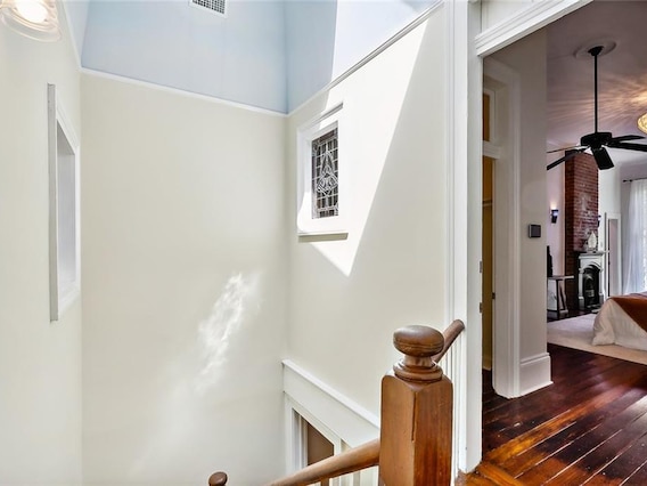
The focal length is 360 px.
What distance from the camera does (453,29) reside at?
182 centimetres

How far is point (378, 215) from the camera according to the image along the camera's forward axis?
244cm

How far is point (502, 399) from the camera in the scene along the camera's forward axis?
258 centimetres

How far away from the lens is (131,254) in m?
3.09

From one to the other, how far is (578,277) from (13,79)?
7.74 meters

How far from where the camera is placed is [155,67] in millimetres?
3159

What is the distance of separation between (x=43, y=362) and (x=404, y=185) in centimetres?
206

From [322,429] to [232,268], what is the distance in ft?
5.62

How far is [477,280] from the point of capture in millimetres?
1810

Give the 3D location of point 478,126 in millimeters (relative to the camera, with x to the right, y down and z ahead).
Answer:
(799, -599, 1787)

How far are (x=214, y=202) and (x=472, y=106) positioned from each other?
247 cm

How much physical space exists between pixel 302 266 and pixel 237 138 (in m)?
1.42

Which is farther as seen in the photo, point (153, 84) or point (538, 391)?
point (153, 84)

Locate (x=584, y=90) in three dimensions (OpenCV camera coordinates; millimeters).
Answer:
(3130, -1819, 4109)

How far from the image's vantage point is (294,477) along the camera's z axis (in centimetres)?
112

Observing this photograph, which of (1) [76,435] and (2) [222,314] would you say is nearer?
(1) [76,435]

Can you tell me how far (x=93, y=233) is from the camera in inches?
116

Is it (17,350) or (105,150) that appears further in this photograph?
(105,150)

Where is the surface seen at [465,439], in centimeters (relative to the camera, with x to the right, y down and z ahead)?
(71, 98, 174)

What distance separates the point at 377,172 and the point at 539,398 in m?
2.03

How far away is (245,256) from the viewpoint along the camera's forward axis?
362cm

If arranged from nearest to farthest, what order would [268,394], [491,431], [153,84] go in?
[491,431]
[153,84]
[268,394]

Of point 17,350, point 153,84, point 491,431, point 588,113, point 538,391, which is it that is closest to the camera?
point 17,350
